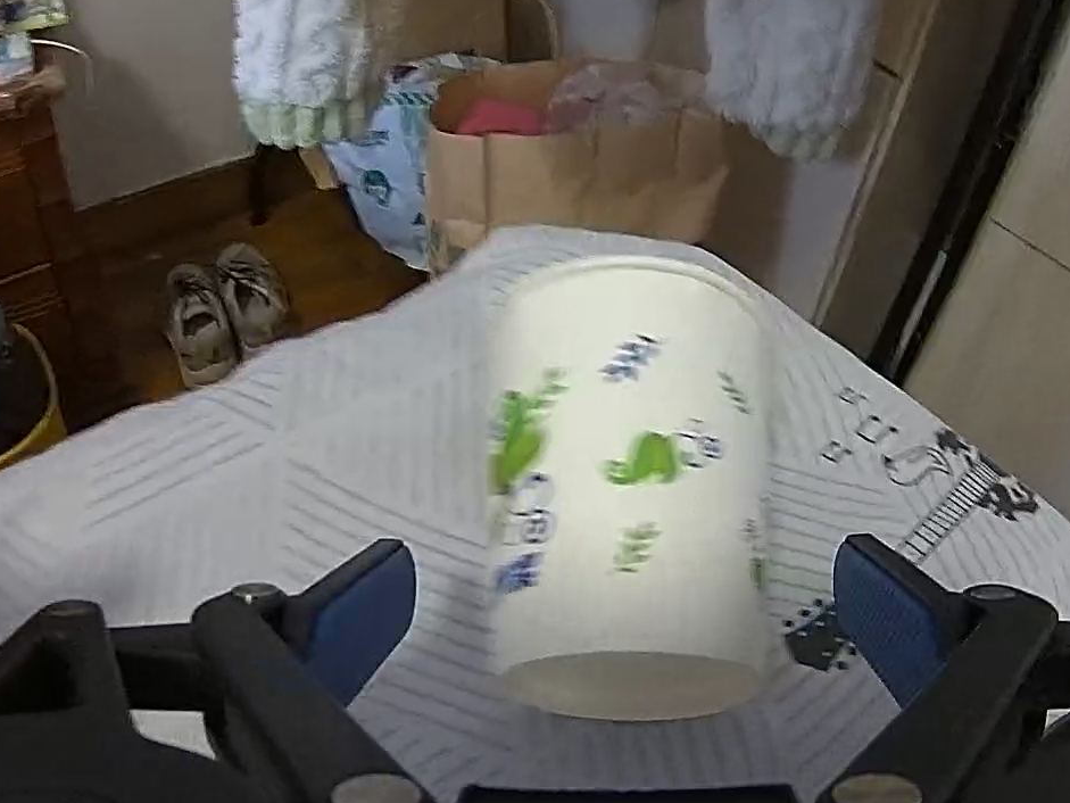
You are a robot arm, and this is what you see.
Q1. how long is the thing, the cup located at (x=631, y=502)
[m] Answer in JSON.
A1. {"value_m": 0.10}

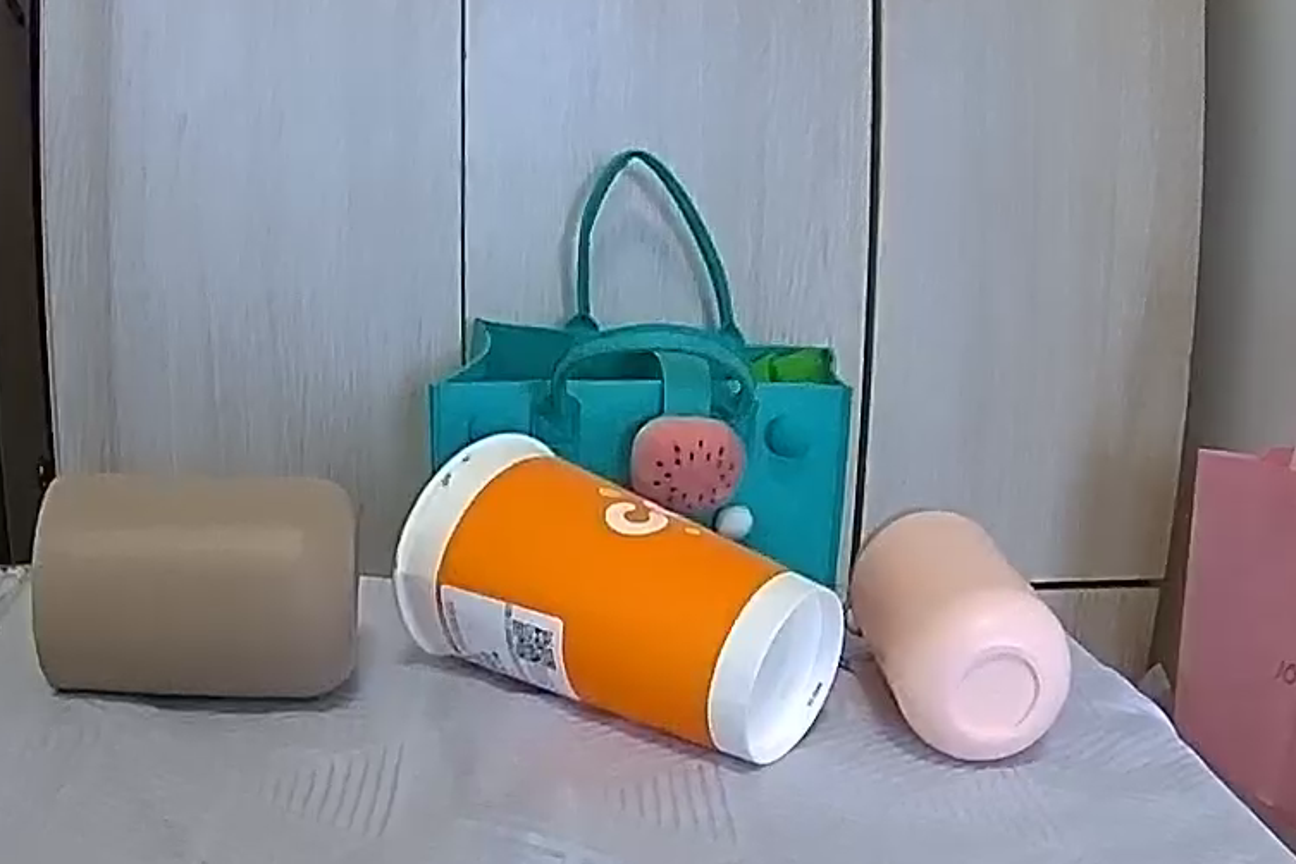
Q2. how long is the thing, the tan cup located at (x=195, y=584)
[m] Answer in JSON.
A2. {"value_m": 0.11}

